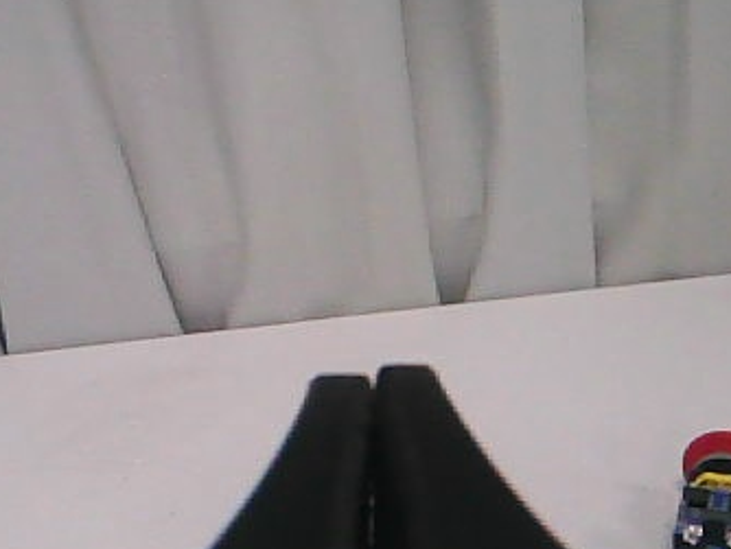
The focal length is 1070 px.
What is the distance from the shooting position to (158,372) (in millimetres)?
633

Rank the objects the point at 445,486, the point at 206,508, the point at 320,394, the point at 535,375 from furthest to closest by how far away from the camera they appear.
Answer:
the point at 535,375 → the point at 206,508 → the point at 320,394 → the point at 445,486

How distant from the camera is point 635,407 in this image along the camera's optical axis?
0.546 metres

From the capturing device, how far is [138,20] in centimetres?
58.8

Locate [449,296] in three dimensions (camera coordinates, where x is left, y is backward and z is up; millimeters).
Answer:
(-53, -678, -14)

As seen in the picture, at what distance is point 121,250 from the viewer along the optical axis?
641 mm

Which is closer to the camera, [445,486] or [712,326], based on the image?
[445,486]

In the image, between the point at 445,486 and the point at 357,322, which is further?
the point at 357,322

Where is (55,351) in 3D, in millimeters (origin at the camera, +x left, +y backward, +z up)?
(189, -671, -46)

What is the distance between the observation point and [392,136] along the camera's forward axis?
62.1 centimetres

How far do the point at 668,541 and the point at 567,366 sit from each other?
0.501 feet

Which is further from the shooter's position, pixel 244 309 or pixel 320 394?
pixel 244 309

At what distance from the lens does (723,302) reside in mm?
642

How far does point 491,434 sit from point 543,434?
1.02 inches

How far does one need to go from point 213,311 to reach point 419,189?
15.0 centimetres

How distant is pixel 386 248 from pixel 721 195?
207 mm

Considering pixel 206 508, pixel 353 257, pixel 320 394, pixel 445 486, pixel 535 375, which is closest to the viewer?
pixel 445 486

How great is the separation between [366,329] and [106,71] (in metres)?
0.215

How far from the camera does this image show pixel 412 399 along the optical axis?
111mm

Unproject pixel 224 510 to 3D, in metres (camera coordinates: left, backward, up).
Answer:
(0.064, -0.506, -0.107)

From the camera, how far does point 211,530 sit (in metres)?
0.493

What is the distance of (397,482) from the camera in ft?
0.316

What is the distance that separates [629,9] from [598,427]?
0.236 metres
